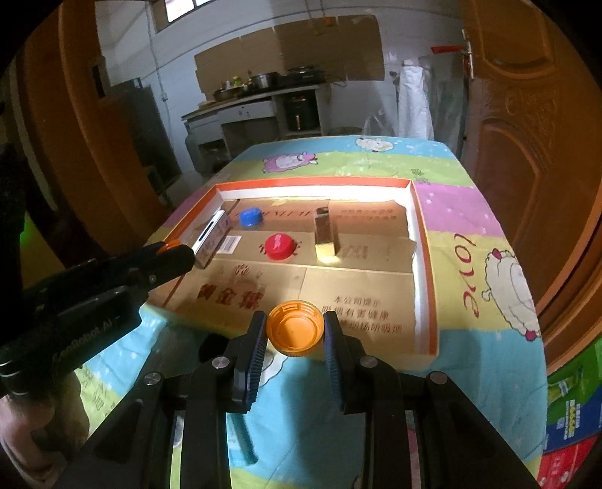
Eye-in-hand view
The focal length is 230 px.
Prompt: does the spot at pixel (210, 282) sit further than 15 inches away from the lens
Response: No.

Prompt: Guess how far the spot at pixel (421, 220) is from the lens. Use inches. Just the number.
Response: 8

Prompt: Distance from the spot at pixel (182, 172) to the spot at pixel (167, 409) in inches? Just the number.
Response: 125

Prompt: In this picture, how far from the camera is the spot at pixel (167, 409) in inches? Just the number.
Response: 2

Prompt: Estimate the distance between the camera and the spot at pixel (182, 172). Use inches. Just the number.
Response: 104

Prompt: The spot at pixel (210, 282) from the spot at pixel (272, 382), distance in inches? Just the number.
Response: 5

